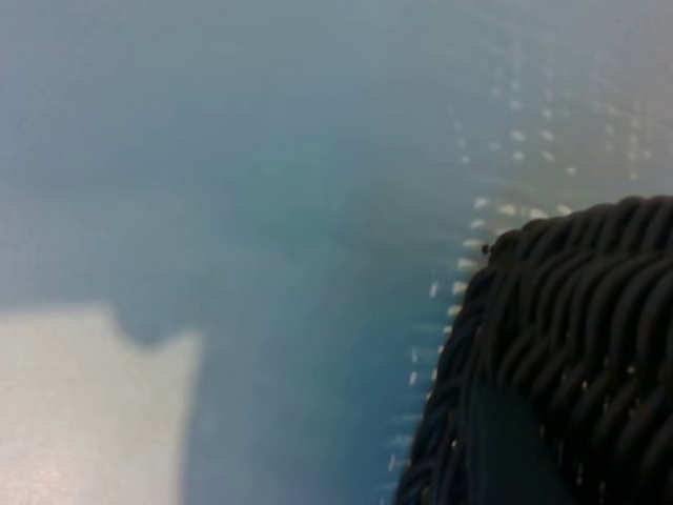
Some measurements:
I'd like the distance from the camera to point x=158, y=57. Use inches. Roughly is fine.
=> Roughly 5 inches.
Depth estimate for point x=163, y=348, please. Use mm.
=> Roughly 131 millimetres.
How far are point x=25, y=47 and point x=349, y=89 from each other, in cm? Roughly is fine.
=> Roughly 7 centimetres.
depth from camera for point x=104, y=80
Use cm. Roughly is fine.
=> Roughly 11 centimetres.
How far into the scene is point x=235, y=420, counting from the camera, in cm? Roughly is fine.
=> Roughly 15 centimetres.
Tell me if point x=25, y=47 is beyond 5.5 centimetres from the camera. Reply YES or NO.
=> YES.
